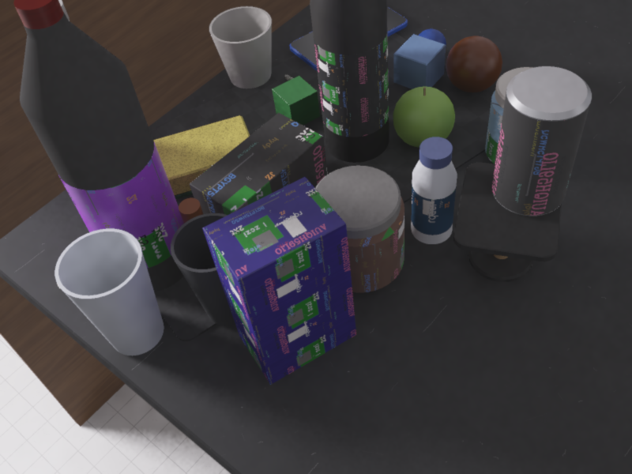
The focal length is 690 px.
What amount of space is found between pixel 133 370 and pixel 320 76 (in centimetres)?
35.5

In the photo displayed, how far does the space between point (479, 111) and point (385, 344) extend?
34.1 centimetres

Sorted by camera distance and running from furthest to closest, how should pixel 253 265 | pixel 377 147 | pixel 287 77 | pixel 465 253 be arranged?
pixel 287 77 > pixel 377 147 > pixel 465 253 > pixel 253 265

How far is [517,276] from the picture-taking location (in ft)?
2.221

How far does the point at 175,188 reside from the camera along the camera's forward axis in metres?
0.778

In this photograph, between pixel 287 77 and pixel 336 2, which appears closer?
pixel 336 2

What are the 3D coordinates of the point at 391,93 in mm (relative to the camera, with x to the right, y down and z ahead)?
(95, -181, 873)

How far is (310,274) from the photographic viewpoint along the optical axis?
0.553m

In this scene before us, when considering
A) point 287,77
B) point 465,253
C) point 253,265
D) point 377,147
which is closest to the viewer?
point 253,265

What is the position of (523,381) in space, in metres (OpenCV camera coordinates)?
(0.184, 0.128, 0.614)

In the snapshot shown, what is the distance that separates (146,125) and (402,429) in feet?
1.128

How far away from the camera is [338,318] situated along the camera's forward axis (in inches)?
24.47

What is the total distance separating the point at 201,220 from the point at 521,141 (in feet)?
0.945

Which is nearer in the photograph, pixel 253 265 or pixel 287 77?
pixel 253 265

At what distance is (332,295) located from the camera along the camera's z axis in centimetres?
59.1

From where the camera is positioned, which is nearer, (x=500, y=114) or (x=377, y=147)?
(x=500, y=114)

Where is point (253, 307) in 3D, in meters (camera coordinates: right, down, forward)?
(-0.049, 0.055, 0.540)

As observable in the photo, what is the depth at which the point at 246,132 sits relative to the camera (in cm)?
80.1

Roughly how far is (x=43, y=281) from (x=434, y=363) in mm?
417

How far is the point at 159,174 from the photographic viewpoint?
63.2 centimetres

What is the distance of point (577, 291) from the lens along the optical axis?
667 millimetres

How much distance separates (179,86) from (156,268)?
728mm

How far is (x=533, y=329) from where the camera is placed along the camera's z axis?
25.42 inches
